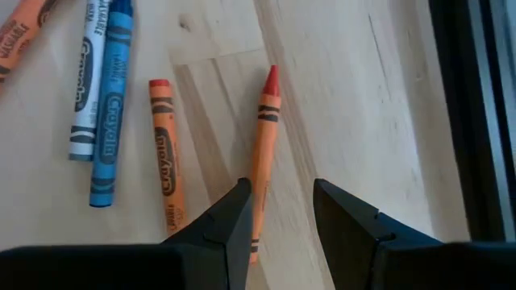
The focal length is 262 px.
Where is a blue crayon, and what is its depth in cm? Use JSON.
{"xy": [109, 113], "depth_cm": 10.2}
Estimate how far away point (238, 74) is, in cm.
11.9
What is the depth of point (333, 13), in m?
0.128
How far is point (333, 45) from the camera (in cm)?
12.9
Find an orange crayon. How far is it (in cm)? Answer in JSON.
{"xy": [263, 153], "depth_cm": 11.8}
